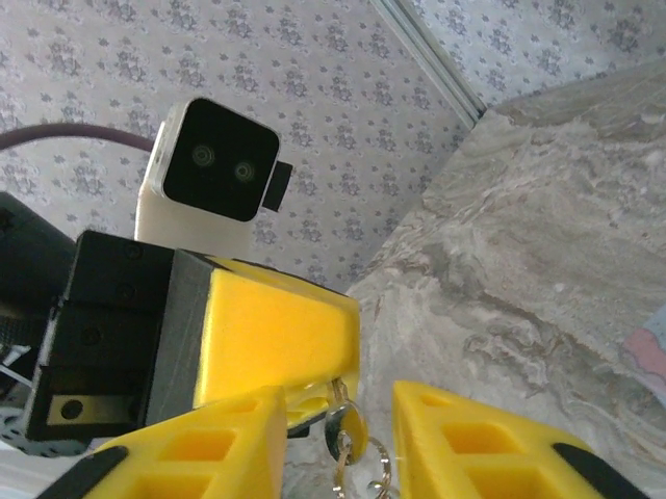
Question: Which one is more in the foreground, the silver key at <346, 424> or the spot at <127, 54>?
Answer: Closer: the silver key at <346, 424>

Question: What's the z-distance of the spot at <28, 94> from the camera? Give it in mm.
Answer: Depth: 569 mm.

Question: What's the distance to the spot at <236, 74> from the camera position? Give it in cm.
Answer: About 67.3 cm from the camera.

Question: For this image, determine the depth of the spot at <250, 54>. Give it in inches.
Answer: About 26.6 in from the camera.

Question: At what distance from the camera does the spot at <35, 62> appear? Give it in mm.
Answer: About 568 mm from the camera.

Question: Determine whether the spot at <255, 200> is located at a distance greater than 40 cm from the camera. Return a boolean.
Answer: false

